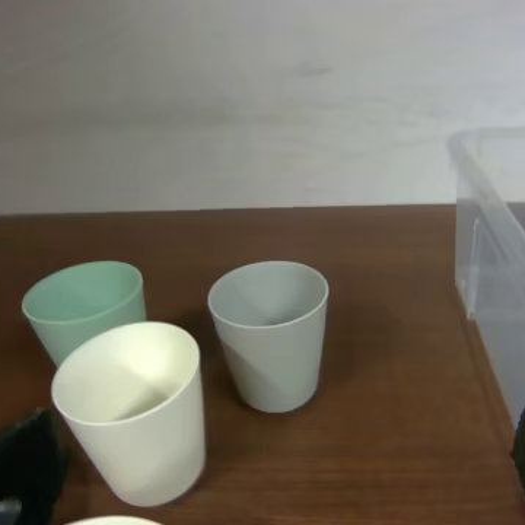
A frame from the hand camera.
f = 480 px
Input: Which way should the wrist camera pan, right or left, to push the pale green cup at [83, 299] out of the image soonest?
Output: right
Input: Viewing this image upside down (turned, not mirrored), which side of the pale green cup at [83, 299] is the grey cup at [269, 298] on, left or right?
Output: left
